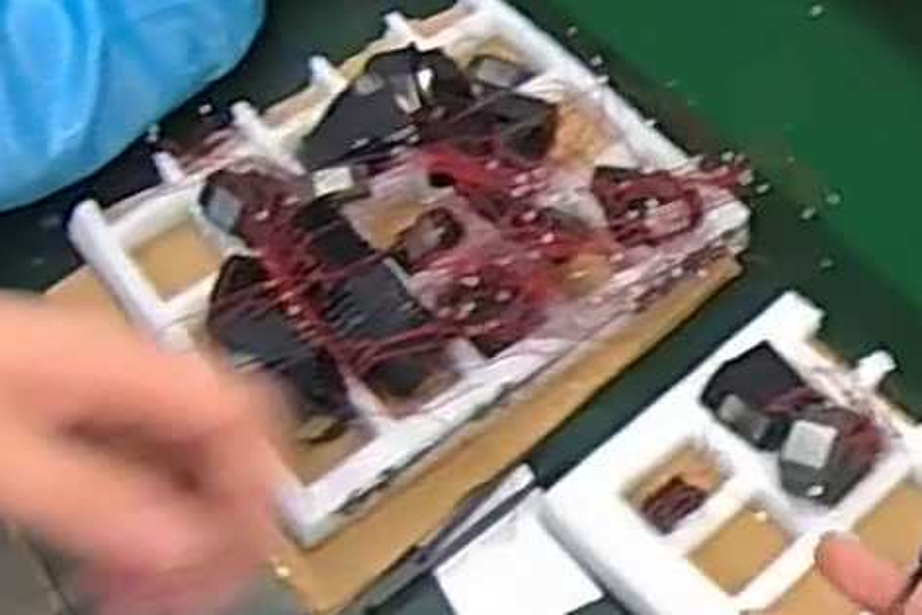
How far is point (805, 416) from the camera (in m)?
0.514
